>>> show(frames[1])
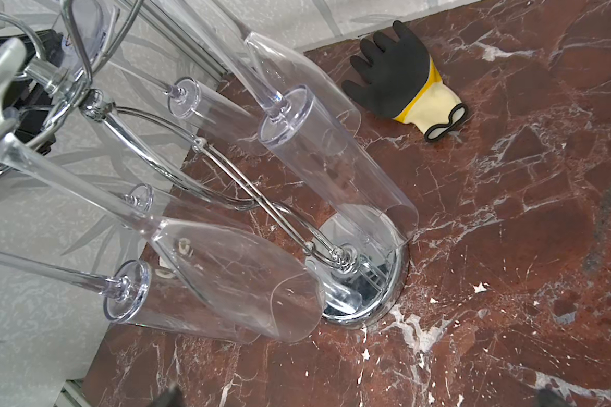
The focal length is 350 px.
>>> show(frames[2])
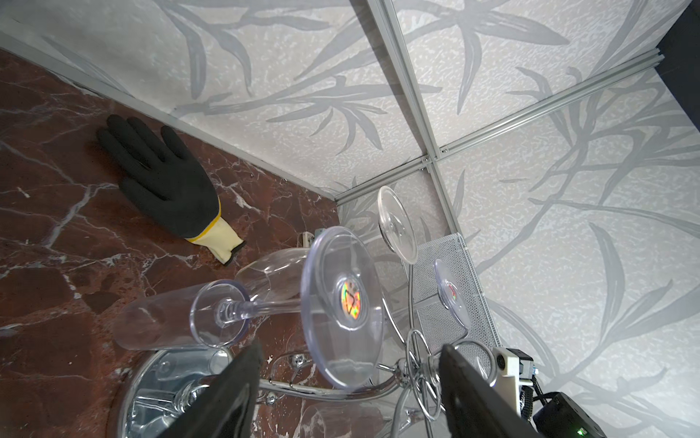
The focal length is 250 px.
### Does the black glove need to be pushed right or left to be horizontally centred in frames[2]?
right

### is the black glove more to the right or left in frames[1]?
right

